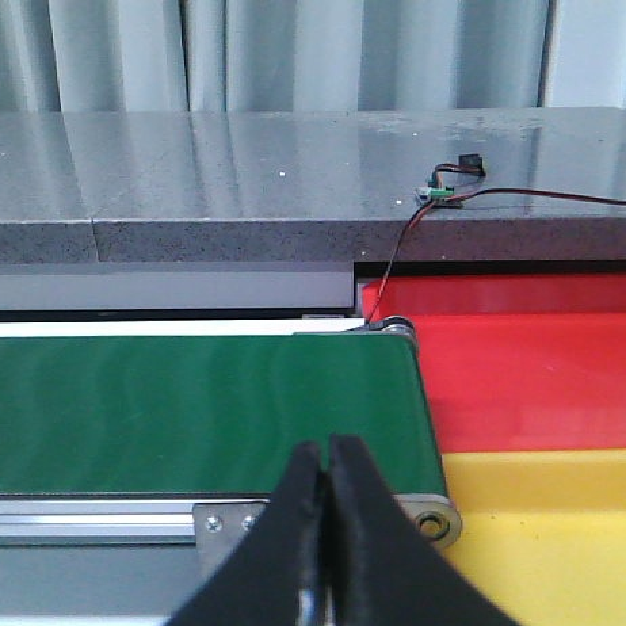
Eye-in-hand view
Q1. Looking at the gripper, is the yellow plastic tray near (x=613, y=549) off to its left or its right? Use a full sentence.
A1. Compared with the jaws, the yellow plastic tray near (x=613, y=549) is off to the right.

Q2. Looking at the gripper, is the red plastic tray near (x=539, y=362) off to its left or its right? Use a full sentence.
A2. Compared with the jaws, the red plastic tray near (x=539, y=362) is off to the right.

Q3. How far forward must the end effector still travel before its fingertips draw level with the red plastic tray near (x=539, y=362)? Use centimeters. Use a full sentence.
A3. Counting only the direction the gripper points, the red plastic tray near (x=539, y=362) is ahead of the jaw tips by 37.7 centimeters.

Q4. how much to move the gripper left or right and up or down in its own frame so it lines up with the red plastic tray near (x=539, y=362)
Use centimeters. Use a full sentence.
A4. It's 16.5 centimeters to the right and 15.1 centimeters down in the gripper's frame.

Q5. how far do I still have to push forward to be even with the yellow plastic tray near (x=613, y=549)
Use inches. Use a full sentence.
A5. Measured along the approach axis, the fingertips are short of the yellow plastic tray near (x=613, y=549) by 7.2 inches.

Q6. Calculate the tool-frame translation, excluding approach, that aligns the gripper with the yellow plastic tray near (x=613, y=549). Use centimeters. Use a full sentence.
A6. Move the gripper 14.5 centimeters to the right and 16.5 centimeters down.

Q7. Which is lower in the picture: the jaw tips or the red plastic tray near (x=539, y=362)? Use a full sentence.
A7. In the picture, the jaw tips appear lower than the red plastic tray near (x=539, y=362).

